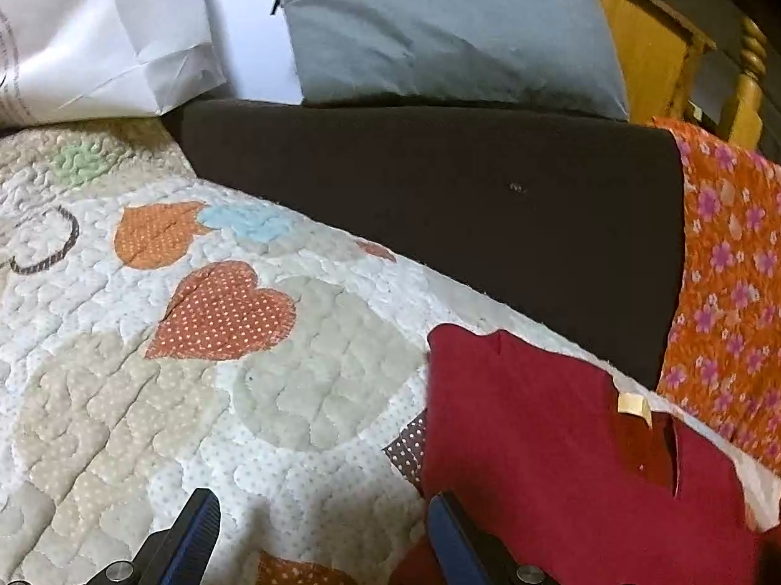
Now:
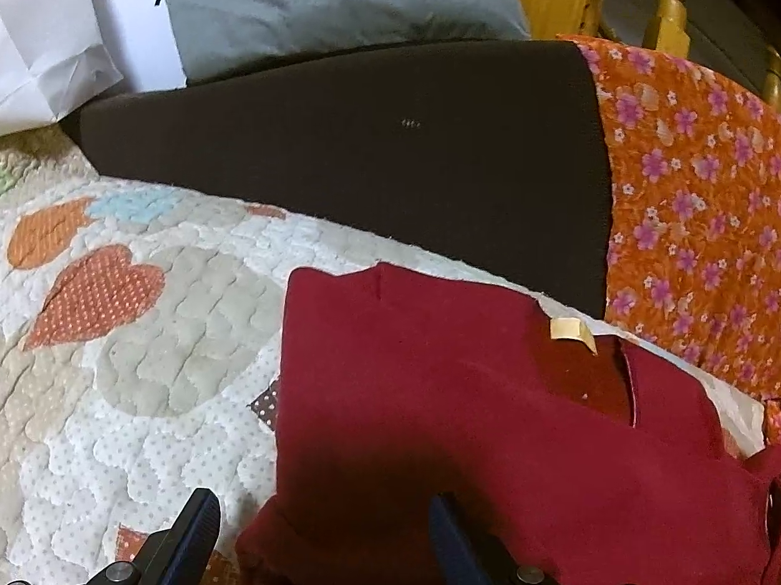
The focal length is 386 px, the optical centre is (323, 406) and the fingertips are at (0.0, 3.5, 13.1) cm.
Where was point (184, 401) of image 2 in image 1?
[324, 438]
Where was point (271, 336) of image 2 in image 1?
[400, 385]
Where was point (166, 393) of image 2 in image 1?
[307, 428]
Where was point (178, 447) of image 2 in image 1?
[320, 482]
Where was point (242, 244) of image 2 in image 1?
[364, 285]
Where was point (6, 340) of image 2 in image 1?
[125, 343]
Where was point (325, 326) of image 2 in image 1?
[462, 389]
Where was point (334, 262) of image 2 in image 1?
[447, 317]
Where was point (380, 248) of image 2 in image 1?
[481, 306]
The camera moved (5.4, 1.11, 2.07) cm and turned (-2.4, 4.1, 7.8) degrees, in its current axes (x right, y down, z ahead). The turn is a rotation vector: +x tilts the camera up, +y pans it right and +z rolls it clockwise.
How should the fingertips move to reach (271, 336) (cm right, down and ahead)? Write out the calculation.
In image 1: (400, 385)
Lens distortion: small
With the camera's turn undone = (400, 385) rotated by (2.4, -4.1, -7.8) degrees = (367, 361)
Parallax in x = 367 − 271 = 96 px
Pixels from centre = 367 − 323 = 44 px
Depth = (focal length × move right − pixels from centre × move ahead) ÷ parallax = (386 × 5.4 − 44 × 2.07) ÷ 96 = (2084.4 − 91.08) ÷ 96 = 1993.32 ÷ 96 = 20.8 cm
Right of the camera = (x − centre x) × depth ÷ focal length = (271 − 323) × 20.8 ÷ 386 = -2.8 cm
Down from the camera = (y − centre y) × depth ÷ focal length = (336 − 406) × 20.8 ÷ 386 = -3.8 cm
From the fingertips = (right, down, depth) − fingertips = (-2.8, -3.8, 20.8) − (0.0, 3.5, 13.1) = (-2.8, -7.3, 7.7) cm
If I closed now, would that point be between the fingertips? no
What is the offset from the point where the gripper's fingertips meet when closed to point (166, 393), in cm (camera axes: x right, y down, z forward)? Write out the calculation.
In image 1: (307, 428)
Lens distortion: too large to triangulate
Estimated depth ≈ 17.3 cm
Right of the camera ≈ -7.5 cm
Down from the camera ≈ -0.6 cm
From the fingertips = (right, down, depth) − fingertips = (-7.5, -0.6, 17.3) − (0.0, 3.5, 13.1) = (-7.5, -4.1, 4.2) cm
If I closed now, would that point be between the fingertips? no
